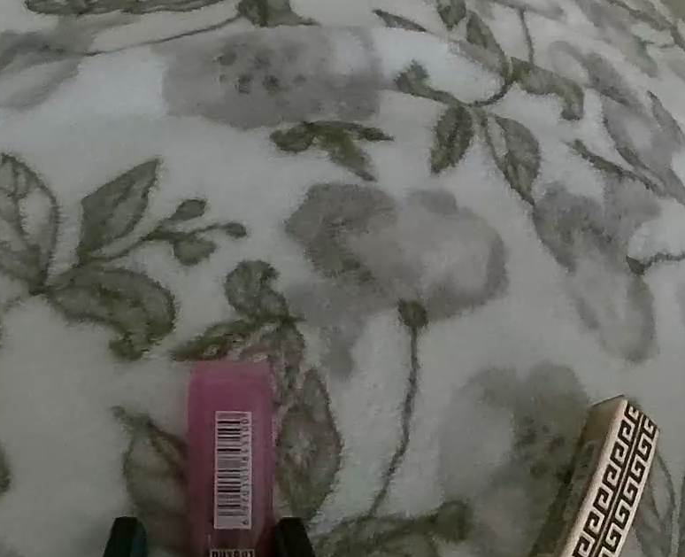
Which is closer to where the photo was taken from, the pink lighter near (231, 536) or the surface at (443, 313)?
The pink lighter near (231, 536)
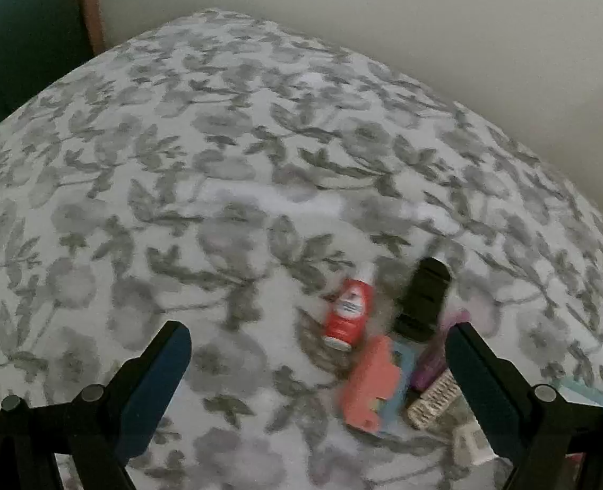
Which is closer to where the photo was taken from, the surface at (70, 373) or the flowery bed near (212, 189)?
The surface at (70, 373)
